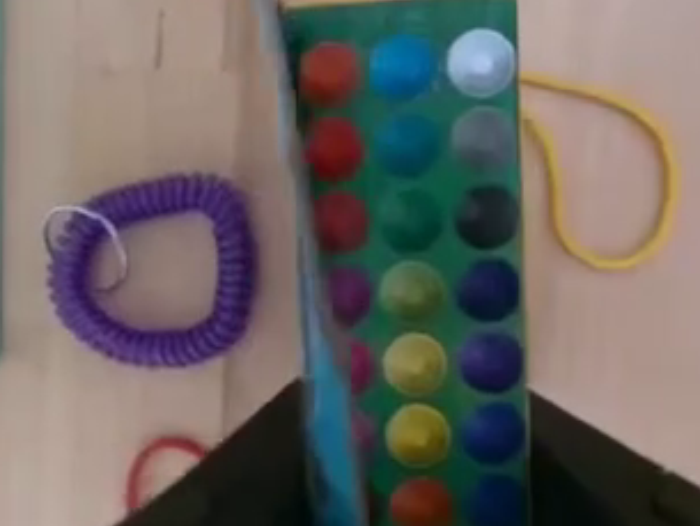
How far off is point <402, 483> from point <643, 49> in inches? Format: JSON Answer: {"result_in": 5.0}
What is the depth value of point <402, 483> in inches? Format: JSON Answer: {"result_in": 3.2}
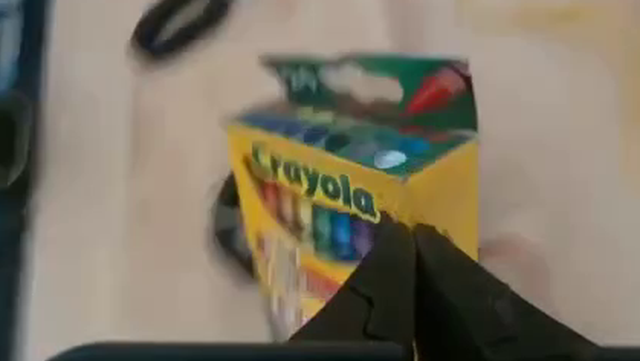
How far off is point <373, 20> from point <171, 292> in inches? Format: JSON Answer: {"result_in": 6.1}
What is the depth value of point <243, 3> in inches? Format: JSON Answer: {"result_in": 10.0}
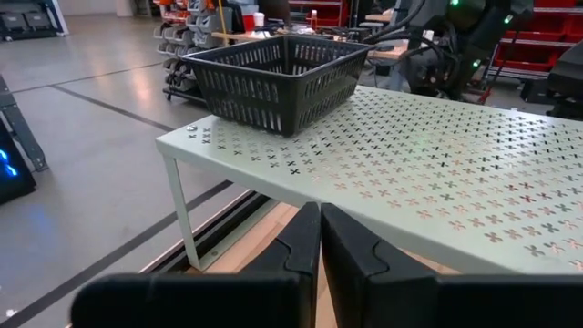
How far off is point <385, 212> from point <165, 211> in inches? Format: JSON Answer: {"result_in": 68.2}
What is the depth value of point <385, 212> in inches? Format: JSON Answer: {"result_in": 6.2}
